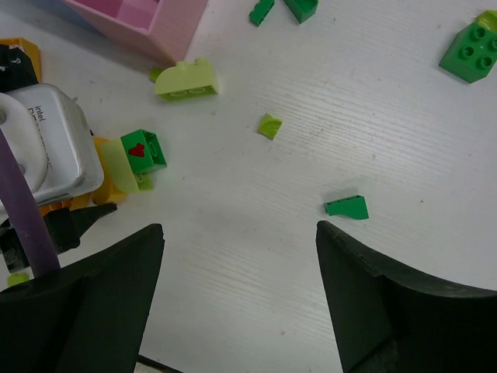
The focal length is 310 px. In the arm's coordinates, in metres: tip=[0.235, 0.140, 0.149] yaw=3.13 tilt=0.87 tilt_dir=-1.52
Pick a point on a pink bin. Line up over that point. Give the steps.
Pink bin: at (156, 27)
Going straight down, the gripper lands at: (254, 208)
Error right in the picture ≈ -0.059 m
Error up in the picture ≈ 0.126 m
Picture right, in the arm's axes = (cos(yaw), sin(yaw)) = (cos(3.13), sin(3.13)) = (-1.000, 0.012)
Picture up, in the arm's axes = (-sin(yaw), cos(yaw)) = (-0.012, -1.000)
Move = error right · picture right + error up · picture up = -0.059 · (-1.000, 0.012) + 0.126 · (-0.012, -1.000) = (0.057, -0.127) m
New position = tip + move = (0.235, 0.140) + (0.057, -0.127) = (0.292, 0.013) m
Length of the move = √(0.057² + (-0.127)²) = 0.139 m
Lined up already (within 0.02 m)? 0.139 ≥ 0.02, so no
